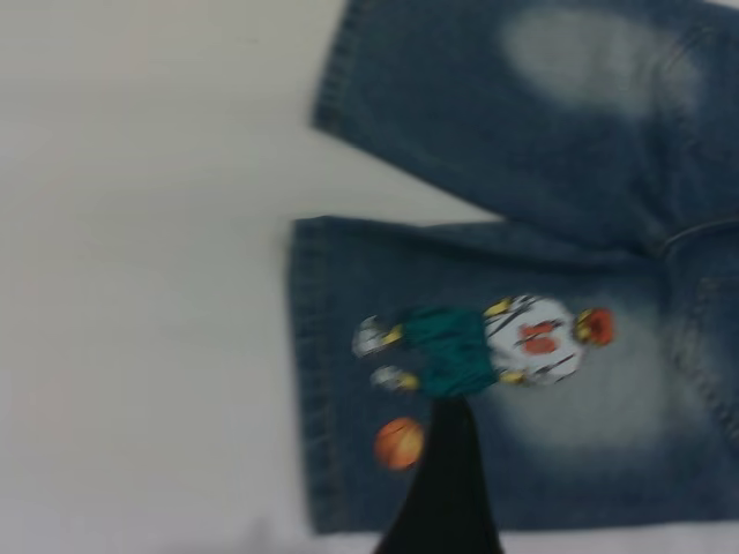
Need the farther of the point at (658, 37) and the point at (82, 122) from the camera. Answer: the point at (658, 37)
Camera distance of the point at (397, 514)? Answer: around 0.386 metres
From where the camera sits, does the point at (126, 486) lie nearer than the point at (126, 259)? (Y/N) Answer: Y
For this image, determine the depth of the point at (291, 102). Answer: around 0.499 metres
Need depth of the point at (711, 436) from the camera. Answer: around 0.439 metres
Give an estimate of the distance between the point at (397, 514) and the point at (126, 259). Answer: around 0.218 metres
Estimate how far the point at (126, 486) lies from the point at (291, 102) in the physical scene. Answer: around 0.276 metres
